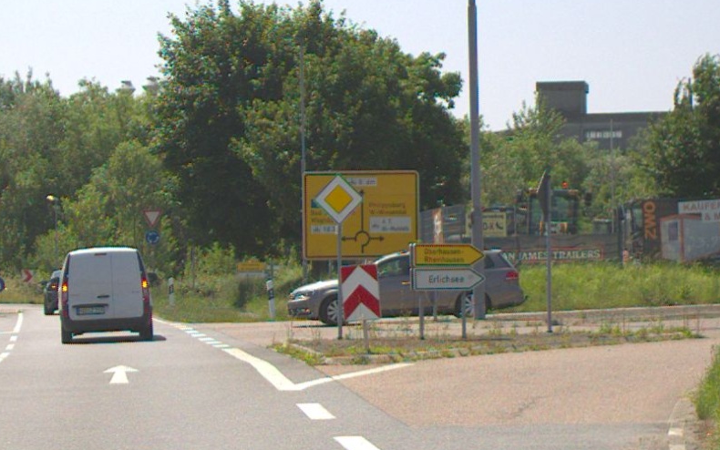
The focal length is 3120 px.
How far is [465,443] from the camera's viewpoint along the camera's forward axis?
1003 inches

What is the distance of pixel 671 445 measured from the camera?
24701mm

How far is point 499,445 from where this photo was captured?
2508 centimetres

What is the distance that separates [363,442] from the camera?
85.2 ft

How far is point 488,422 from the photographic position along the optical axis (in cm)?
2824

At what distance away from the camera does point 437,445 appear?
25279mm
